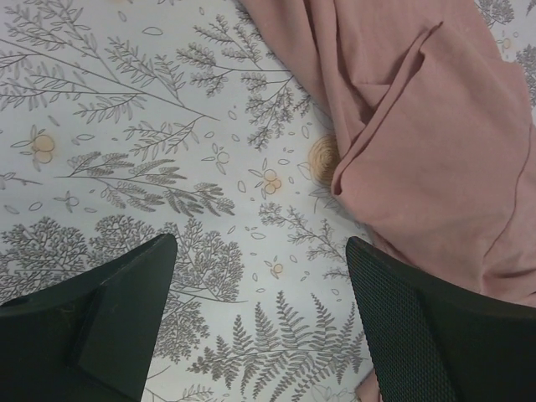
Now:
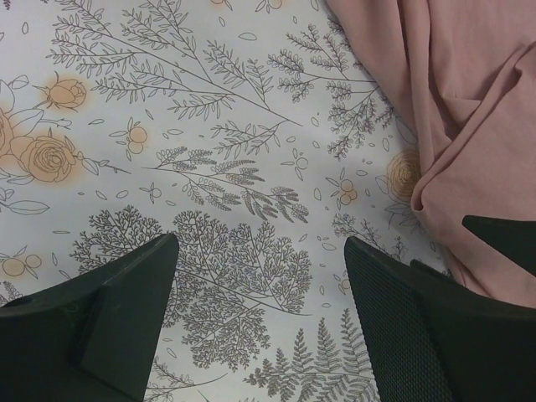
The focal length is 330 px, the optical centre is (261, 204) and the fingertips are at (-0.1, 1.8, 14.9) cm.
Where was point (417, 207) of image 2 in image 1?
[337, 191]
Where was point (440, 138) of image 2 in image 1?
[354, 124]
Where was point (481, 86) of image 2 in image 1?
[390, 70]
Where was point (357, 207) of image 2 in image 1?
[282, 195]
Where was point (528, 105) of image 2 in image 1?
[433, 87]
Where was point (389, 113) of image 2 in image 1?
[306, 101]
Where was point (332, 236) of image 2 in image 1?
[260, 225]
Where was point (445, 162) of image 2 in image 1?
[361, 146]
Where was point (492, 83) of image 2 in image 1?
[399, 67]
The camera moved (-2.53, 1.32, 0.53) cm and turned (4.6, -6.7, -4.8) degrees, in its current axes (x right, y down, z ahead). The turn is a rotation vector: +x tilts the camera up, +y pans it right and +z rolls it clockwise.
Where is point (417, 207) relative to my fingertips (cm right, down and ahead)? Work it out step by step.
Match in image 1: (337, 191)
Lens distortion: small
With the camera's turn undone = (337, 191) rotated by (-4.6, 6.7, 4.8) degrees = (379, 226)
Parallax in x = 379 - 417 = -38 px
Pixels from centre = 379 - 261 = 118 px
Depth = (focal length × move right - pixels from centre × move ahead) / parallax = (330 × (-2.53) - 118 × 0.53) / (-38) = (-834.9 - 62.54) / (-38) = -897.44 / (-38) = 23.6 cm
Right of the camera = (x - centre x) × depth / focal length = (417 - 261) × 23.6 / 330 = 11.2 cm
Down from the camera = (y - centre y) × depth / focal length = (207 - 204) × 23.6 / 330 = 0.2 cm
Offset = (right, down, depth) - fingertips = (11.2, 0.2, 23.6) - (-0.1, 1.8, 14.9) = (11.3, -1.6, 8.7) cm
Between the fingers? no
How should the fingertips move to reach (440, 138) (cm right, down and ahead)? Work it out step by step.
Match in image 1: (354, 124)
Lens distortion: small
With the camera's turn undone = (354, 124) rotated by (-4.6, 6.7, 4.8) degrees = (401, 159)
Parallax in x = 401 - 440 = -39 px
Pixels from centre = 401 - 261 = 140 px
Depth = (focal length × move right - pixels from centre × move ahead) / parallax = (330 × (-2.53) - 140 × 0.53) / (-39) = (-834.9 - 74.2) / (-39) = -909.1 / (-39) = 23.3 cm
Right of the camera ≈ 12.8 cm
Down from the camera ≈ -4.7 cm
Offset = (right, down, depth) - fingertips = (12.8, -4.7, 23.3) - (-0.1, 1.8, 14.9) = (12.9, -6.5, 8.4) cm
Between the fingers? no
